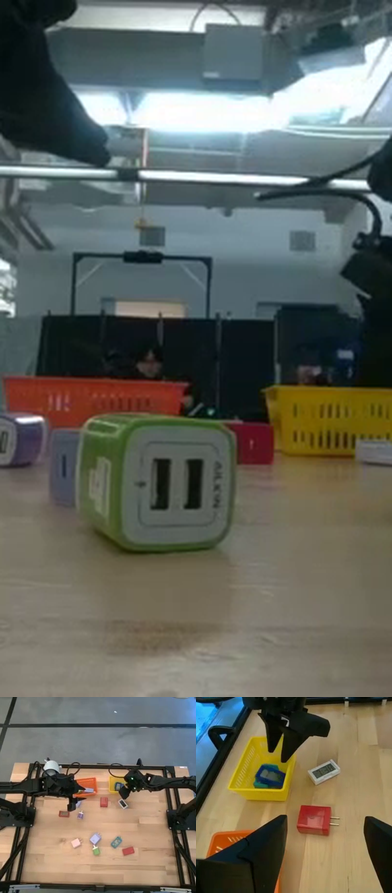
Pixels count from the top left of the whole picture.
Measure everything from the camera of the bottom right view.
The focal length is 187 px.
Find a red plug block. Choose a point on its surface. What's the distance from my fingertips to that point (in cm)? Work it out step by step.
Where the fingertips would meet: at (325, 823), depth ≈ 11.0 cm
Red plug block: at (315, 819), depth ≈ 32.3 cm
Forward = object depth − fingertip depth = 32.3 − 11.0 = 21.3 cm
Right of the fingertips ≈ 0.2 cm
Down from the fingertips ≈ 3.0 cm
Total distance = √(forward² + right² + down²) = √(21.3² + 0.2² + 3.0²) = 21.5 cm
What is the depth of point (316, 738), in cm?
48.8
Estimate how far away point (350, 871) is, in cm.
29.1
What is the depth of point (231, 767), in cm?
46.6
